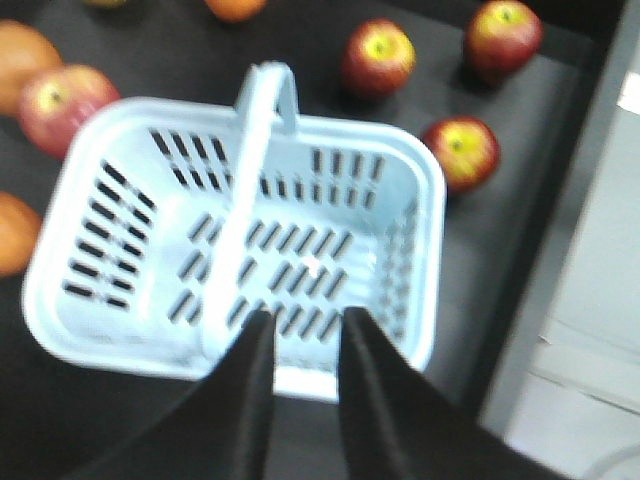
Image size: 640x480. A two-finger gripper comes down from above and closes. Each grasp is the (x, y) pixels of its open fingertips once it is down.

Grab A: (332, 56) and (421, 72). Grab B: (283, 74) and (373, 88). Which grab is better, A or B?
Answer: A

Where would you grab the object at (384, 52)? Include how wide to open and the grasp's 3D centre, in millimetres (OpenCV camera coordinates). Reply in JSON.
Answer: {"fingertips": [[331, 61], [421, 72]], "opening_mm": 90, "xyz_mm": [67, -153, 492]}

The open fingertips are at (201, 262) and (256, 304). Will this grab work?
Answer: Yes

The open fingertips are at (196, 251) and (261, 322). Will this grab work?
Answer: Yes

